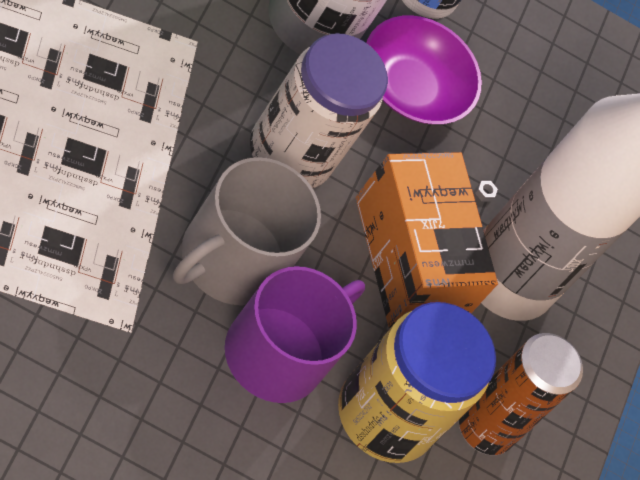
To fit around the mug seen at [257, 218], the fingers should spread 0.09 m.
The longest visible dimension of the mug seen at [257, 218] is 0.12 m.
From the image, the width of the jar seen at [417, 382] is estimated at 0.09 m.
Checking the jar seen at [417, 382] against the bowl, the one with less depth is the jar.
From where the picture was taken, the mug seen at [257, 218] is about 1.93 m away.
